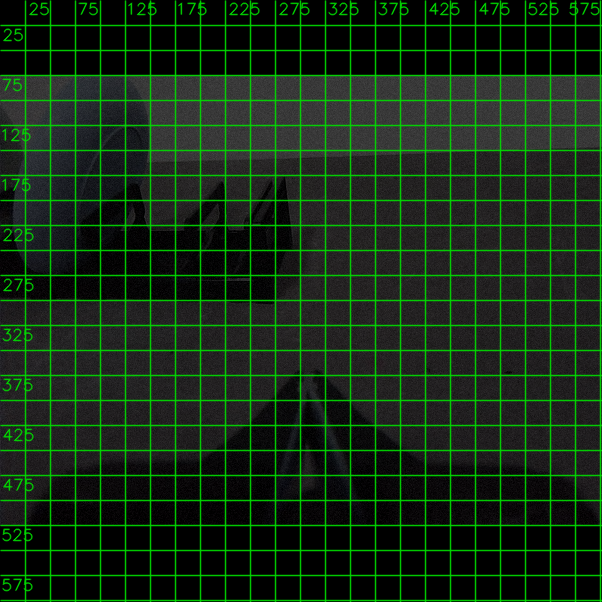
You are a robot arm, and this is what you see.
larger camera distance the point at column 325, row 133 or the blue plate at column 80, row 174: The point at column 325, row 133.
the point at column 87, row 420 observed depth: 0.283m.
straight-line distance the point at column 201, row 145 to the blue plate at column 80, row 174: 0.480m.
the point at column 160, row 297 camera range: 0.402m.
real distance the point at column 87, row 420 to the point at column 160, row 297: 0.145m.
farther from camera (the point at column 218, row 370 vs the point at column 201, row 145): The point at column 201, row 145.
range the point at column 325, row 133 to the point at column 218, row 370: 0.555m.
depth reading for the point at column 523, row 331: 0.327m.
